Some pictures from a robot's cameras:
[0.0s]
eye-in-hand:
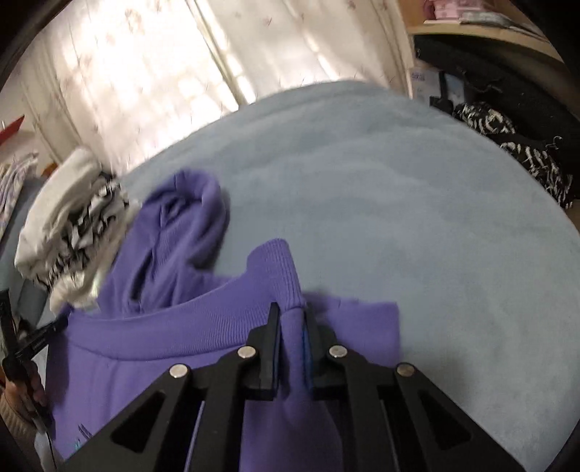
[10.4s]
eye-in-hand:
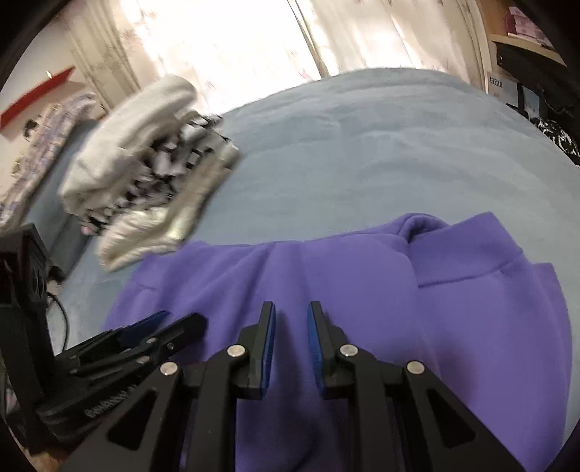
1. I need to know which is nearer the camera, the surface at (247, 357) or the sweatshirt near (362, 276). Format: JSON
{"estimate": "surface at (247, 357)"}
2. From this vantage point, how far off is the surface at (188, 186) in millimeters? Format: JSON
{"estimate_mm": 325}
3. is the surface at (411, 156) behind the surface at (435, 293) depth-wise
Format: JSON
{"estimate": true}
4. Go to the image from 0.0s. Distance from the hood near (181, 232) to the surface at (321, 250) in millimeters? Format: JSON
{"estimate_mm": 198}
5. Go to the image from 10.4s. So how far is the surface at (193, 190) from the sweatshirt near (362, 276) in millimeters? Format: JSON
{"estimate_mm": 312}
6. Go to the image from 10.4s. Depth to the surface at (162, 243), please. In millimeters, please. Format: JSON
{"estimate_mm": 309}
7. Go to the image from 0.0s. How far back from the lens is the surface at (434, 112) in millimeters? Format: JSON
{"estimate_mm": 345}
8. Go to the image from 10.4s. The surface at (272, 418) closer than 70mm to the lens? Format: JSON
{"estimate": false}
